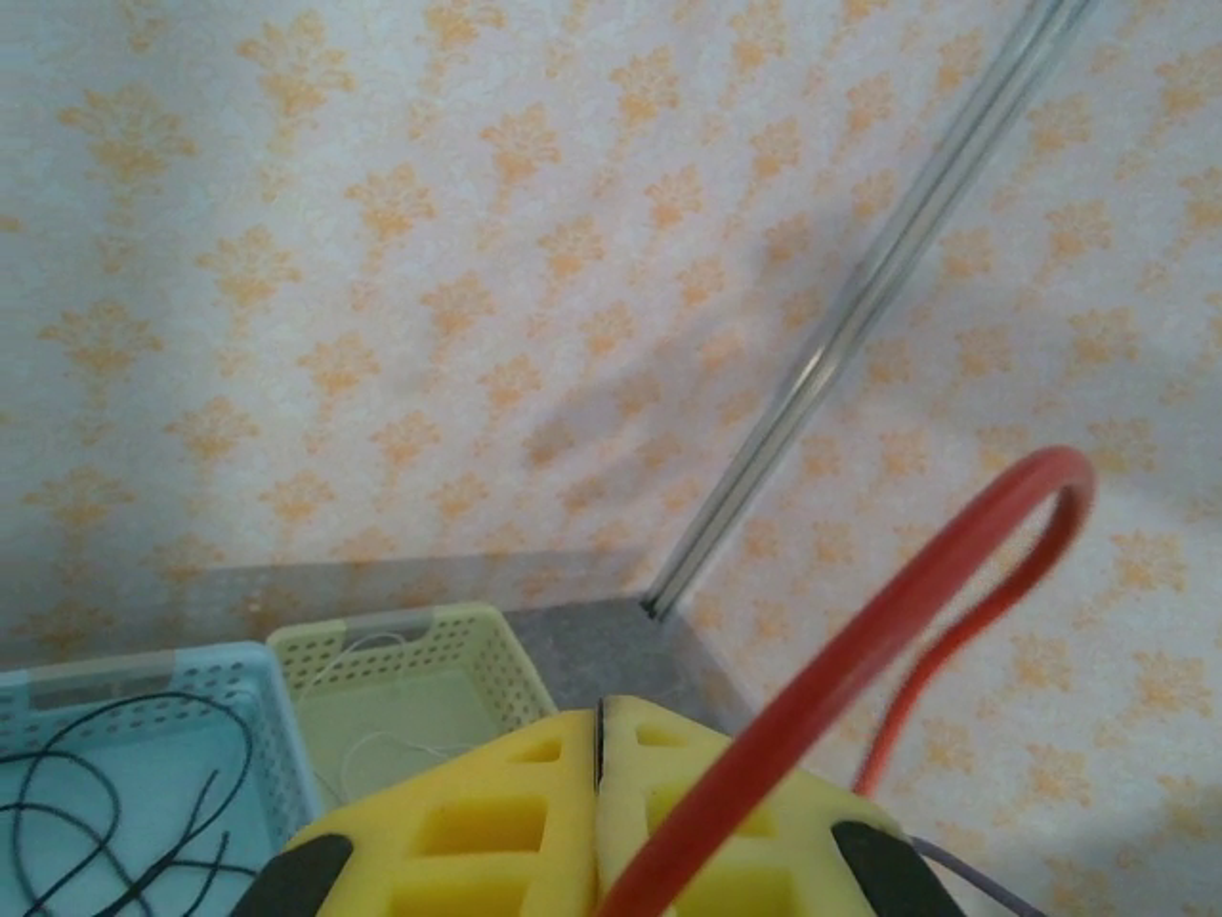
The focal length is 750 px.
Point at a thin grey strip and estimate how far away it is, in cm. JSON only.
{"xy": [1037, 42], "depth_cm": 63.1}
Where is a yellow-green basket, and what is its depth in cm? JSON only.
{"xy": [396, 692], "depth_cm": 66.8}
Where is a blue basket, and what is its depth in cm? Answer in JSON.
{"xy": [159, 746], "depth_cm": 54.0}
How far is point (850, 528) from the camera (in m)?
0.787
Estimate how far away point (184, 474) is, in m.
0.520
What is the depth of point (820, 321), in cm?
78.4
